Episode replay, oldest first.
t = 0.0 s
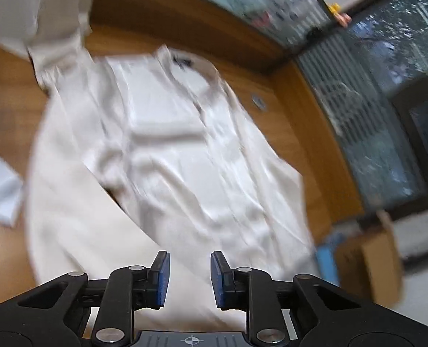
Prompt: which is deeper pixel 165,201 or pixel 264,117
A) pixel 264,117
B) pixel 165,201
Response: A)

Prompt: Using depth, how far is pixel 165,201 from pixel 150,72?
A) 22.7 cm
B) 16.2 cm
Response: A)

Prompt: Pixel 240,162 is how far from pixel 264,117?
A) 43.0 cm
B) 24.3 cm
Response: B)

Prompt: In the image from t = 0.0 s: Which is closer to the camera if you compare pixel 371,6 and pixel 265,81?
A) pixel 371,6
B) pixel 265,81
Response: B)

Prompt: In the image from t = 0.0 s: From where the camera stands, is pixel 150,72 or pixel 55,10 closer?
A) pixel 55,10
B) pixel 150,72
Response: A)

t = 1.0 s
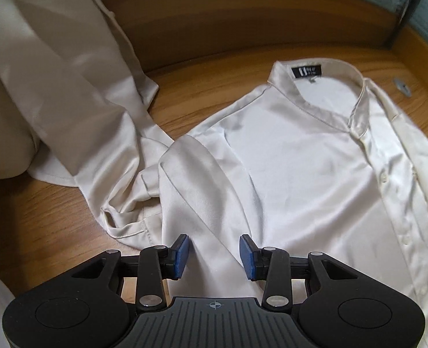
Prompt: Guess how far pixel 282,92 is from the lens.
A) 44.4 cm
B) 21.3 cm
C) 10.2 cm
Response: B)

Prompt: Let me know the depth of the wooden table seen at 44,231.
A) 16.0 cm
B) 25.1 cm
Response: A)

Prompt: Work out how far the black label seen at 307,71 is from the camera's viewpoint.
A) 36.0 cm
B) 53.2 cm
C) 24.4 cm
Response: C)

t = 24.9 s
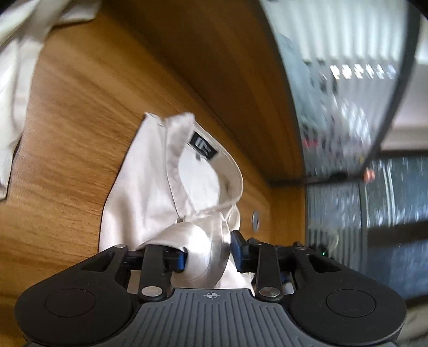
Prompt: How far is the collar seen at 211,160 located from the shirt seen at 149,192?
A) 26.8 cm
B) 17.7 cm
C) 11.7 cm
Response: C)

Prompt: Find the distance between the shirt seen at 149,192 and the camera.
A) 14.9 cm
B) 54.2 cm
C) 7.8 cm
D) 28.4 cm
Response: A)

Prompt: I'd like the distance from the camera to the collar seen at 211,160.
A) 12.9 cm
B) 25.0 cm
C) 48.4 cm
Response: B)

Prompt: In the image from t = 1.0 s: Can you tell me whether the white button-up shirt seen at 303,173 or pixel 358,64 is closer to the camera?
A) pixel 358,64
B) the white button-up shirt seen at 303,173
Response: B)

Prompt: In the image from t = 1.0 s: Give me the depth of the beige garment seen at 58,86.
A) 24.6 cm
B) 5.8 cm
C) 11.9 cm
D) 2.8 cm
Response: C)

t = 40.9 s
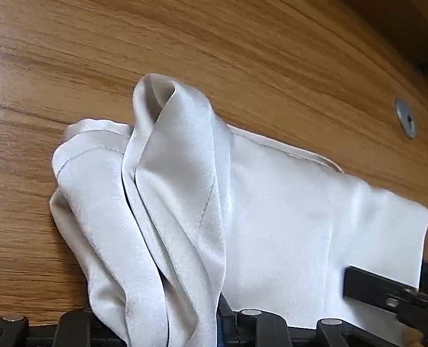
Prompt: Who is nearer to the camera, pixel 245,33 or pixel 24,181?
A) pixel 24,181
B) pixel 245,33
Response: A)

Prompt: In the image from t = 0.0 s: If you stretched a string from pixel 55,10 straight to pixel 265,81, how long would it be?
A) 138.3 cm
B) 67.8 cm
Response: B)

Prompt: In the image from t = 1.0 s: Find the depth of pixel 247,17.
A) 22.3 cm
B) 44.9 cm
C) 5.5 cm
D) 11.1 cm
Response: A)

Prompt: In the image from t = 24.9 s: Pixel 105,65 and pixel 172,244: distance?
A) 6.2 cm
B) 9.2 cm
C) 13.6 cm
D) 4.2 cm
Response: C)

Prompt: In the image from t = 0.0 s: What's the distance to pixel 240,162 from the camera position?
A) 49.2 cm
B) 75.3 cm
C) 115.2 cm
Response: A)

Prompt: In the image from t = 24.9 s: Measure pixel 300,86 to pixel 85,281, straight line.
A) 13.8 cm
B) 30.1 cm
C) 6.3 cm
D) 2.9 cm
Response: B)

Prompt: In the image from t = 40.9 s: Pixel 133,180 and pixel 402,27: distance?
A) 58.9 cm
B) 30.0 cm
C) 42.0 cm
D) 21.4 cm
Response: C)

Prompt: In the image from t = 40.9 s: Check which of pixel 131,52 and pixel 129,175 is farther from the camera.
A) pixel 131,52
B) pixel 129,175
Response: A)

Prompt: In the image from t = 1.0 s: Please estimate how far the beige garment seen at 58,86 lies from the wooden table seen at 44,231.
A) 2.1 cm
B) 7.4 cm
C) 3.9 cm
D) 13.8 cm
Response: D)

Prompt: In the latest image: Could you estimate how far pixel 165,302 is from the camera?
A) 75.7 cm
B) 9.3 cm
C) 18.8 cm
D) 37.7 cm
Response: B)

